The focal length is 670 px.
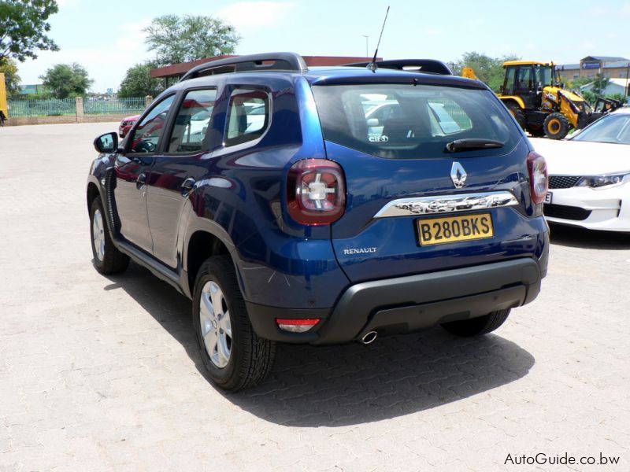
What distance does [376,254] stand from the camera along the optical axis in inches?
128

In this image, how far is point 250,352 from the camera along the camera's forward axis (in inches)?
140

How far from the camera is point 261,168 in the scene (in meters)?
3.37

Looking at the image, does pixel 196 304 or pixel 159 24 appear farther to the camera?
pixel 159 24

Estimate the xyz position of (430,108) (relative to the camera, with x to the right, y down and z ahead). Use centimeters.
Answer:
(65, -71, 374)

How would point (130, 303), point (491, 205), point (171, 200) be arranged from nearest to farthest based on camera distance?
point (491, 205) → point (171, 200) → point (130, 303)

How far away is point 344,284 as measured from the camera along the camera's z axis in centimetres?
320

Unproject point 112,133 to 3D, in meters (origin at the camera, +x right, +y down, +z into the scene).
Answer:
(-1.75, -0.89, 5.77)

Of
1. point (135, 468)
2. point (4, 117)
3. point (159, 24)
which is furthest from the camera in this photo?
point (159, 24)

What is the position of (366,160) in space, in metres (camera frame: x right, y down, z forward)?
(0.25, -0.37, 3.28)

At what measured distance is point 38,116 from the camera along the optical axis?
44.6 metres

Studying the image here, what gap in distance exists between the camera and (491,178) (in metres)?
3.62

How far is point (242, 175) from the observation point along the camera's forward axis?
3.50 meters

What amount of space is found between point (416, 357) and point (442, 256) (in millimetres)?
1163

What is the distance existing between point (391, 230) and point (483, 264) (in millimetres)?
605

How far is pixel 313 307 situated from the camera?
126 inches

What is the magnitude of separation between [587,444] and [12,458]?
8.91 ft

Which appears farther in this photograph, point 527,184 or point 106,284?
point 106,284

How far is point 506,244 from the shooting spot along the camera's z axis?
3637mm

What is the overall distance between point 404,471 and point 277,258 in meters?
1.13

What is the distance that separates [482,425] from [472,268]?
80 cm

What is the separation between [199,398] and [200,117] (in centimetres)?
176
